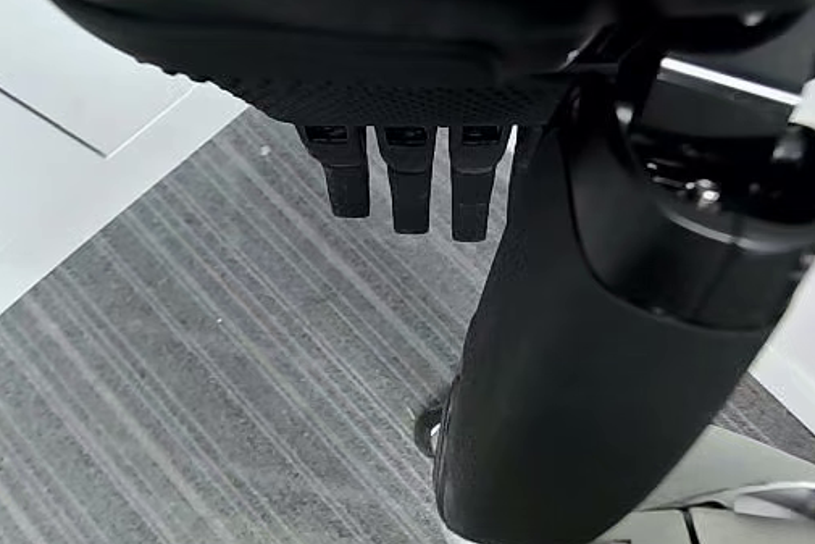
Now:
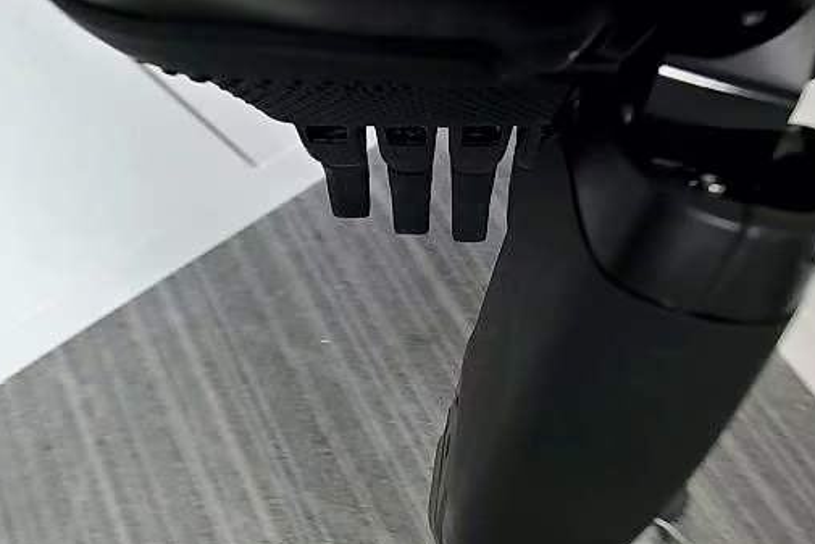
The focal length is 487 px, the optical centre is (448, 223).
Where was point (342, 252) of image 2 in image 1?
[220, 232]
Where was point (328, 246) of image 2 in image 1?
[203, 227]
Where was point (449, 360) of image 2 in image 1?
[347, 313]
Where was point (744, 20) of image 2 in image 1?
on the gripper
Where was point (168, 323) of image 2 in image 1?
[45, 335]
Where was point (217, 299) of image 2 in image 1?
[94, 301]
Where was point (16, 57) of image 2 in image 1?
out of view
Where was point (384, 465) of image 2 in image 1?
[303, 420]
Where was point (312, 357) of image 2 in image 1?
[210, 338]
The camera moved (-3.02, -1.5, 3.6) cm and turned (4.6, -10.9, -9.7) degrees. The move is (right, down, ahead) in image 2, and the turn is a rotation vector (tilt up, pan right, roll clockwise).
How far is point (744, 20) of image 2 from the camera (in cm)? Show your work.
Same point in image 1: it moves with the camera, so can't triangulate
Depth by eye ≈ 5.4 cm
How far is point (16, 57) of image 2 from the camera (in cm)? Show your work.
Same point in image 1: out of view, so can't triangulate
Depth by eye ≈ 36.0 cm
